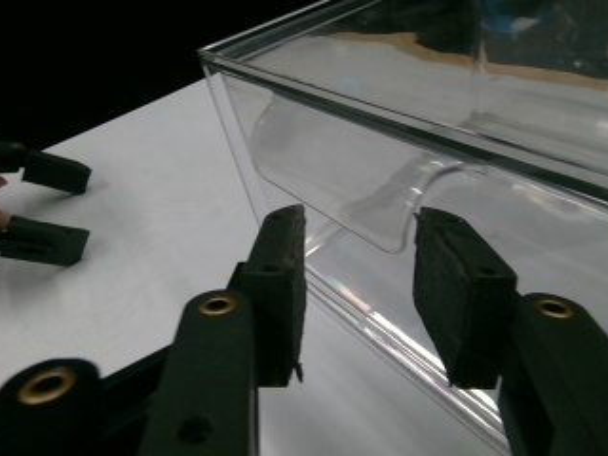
need distance pixel [373, 306] to pixel [33, 278]
In centimeters, please. Number only.
21.0

need distance pixel [494, 327] to pixel [116, 284]
In centimeters, please. Number only.
22.2

need distance pixel [95, 133] to pixel [107, 398]
In centimeters, please. Number only.
40.9

Let me know the depth of pixel [95, 133]. In centimeters, please. Number only.
41.6

